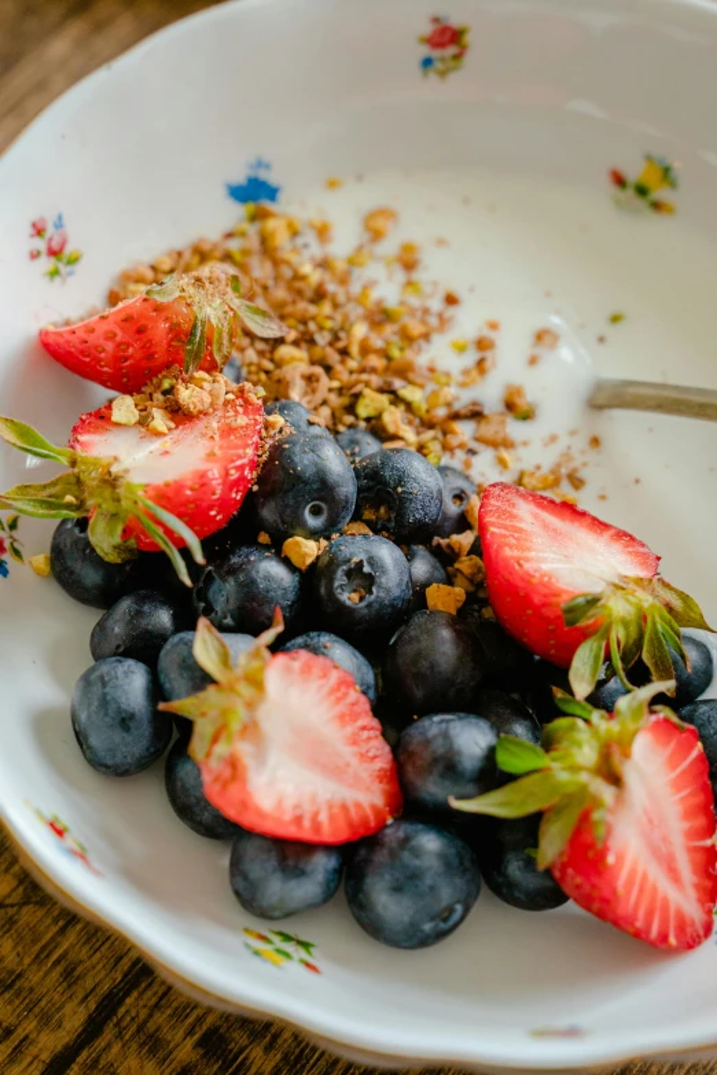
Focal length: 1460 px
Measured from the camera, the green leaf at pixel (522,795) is 17.9 centimeters away.
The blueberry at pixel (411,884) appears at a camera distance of 18.3 centimeters.
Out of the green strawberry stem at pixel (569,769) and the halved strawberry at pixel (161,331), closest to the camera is the green strawberry stem.
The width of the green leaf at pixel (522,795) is 0.4 centimeters.
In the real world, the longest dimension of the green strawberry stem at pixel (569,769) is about 2.8 centimeters.
